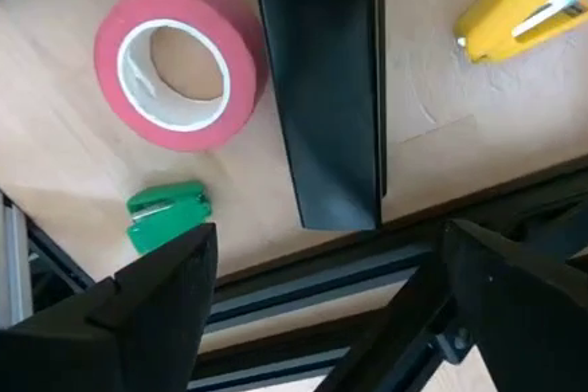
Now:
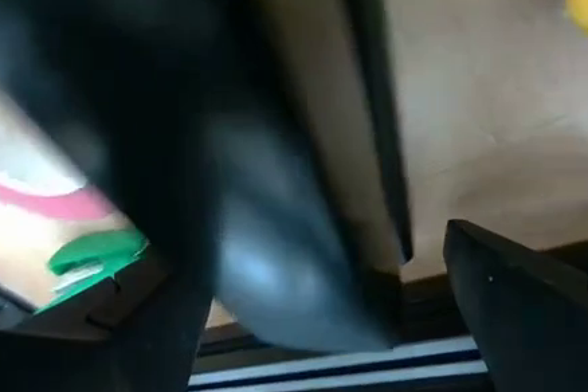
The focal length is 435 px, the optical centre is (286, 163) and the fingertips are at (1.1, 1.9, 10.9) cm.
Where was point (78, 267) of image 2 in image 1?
[151, 206]
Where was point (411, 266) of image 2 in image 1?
[386, 209]
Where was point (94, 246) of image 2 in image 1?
[165, 190]
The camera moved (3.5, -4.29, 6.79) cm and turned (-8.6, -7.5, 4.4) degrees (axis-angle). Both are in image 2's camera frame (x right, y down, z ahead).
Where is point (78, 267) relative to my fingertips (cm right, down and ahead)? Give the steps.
Same point in image 1: (151, 206)
Lens distortion: small
Without the rotation = (151, 206) rotated by (8.6, 7.5, -4.4) degrees = (213, 148)
Disparity in x = 213 - 78 = 135 px
Pixels from centre = 213 - 286 = -73 px
Depth = (focal length * move right - pixels from centre * move ahead) / disparity = (435 * 3.5 - (-73) * 6.79) / 135 = (1522.5 - (-495.67)) / 135 = 2018.17 / 135 = 14.9 cm
Right of the camera = (x - centre x) * depth / focal length = (78 - 286) * 14.9 / 435 = -7.1 cm
Down from the camera = (y - centre y) * depth / focal length = (267 - 163) * 14.9 / 435 = 3.6 cm
Offset = (right, down, depth) - fingertips = (-7.1, 3.6, 14.9) - (1.1, 1.9, 10.9) = (-8.2, 1.7, 4.0) cm
Between the fingers? no
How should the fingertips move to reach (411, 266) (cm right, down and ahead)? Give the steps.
Same point in image 1: (386, 209)
Lens distortion: small
Without the rotation = (386, 209) rotated by (8.6, 7.5, -4.4) degrees = (449, 134)
Disparity in y = 134 - 266 = -132 px
Pixels from centre = 134 - 163 = -29 px
Depth = (focal length * move down - pixels from centre * move ahead) / disparity = (435 * (-4.29) - (-29) * 6.79) / (-132) = (-1866.15 - (-196.91)) / (-132) = -1669.24 / (-132) = 12.6 cm
Right of the camera = (x - centre x) * depth / focal length = (411 - 286) * 12.6 / 435 = 3.6 cm
Down from the camera = (y - centre y) * depth / focal length = (266 - 163) * 12.6 / 435 = 3.0 cm
Offset = (right, down, depth) - fingertips = (3.6, 3.0, 12.6) - (1.1, 1.9, 10.9) = (2.5, 1.1, 1.7) cm
Between the fingers? maybe
